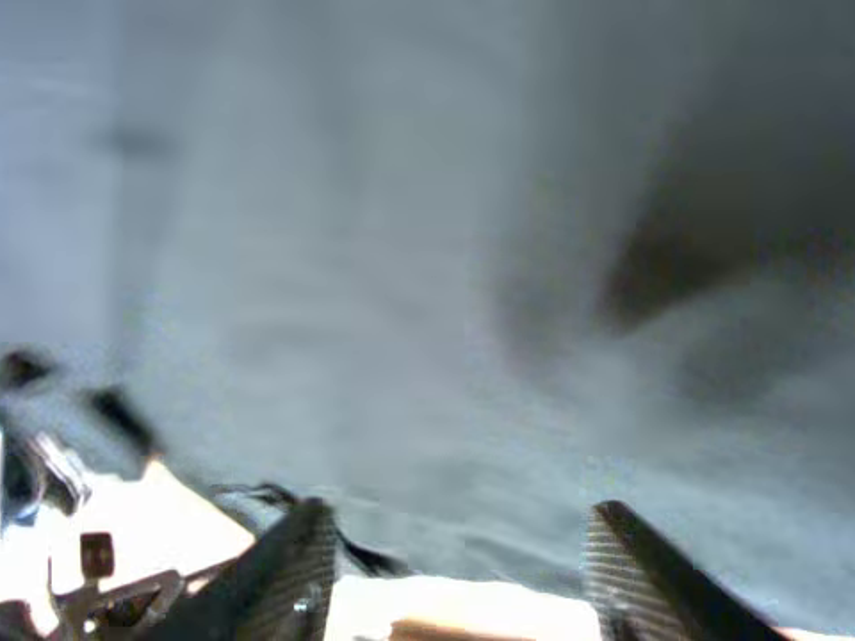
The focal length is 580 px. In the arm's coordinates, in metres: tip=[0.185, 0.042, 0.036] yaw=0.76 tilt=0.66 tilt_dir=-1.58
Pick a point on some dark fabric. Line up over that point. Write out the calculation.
Dark fabric: pixel (497, 260)
Going straight down, the gripper lands at: (569, 327)
Gap right in the image: about -0.017 m
Gap up in the image: about 0.011 m
Image right, in the arm's axes = (cos(yaw), sin(yaw)) = (cos(0.76), sin(0.76)) = (0.725, 0.689)
Image up, in the arm's axes = (-sin(yaw), cos(yaw)) = (-0.689, 0.725)
Move = gap right * image right + gap up * image up = -0.017 * (0.725, 0.689) + 0.011 * (-0.689, 0.725) = (-0.020, -0.004) m
New position = tip + move = (0.185, 0.042) + (-0.020, -0.004) = (0.165, 0.038) m
Length of the move = sqrt((-0.020)^2 + (-0.004)^2) = 0.02040 m
Lined up before the move (within 0.02 m)? 0.02040 >= 0.02, so no
